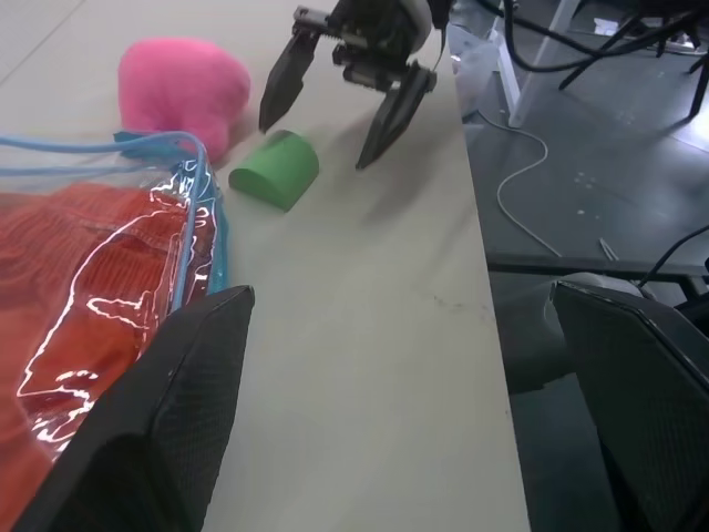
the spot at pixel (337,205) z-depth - 0.31 metres.
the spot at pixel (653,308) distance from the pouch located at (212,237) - 0.23 metres.
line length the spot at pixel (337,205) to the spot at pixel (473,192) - 0.10 metres.
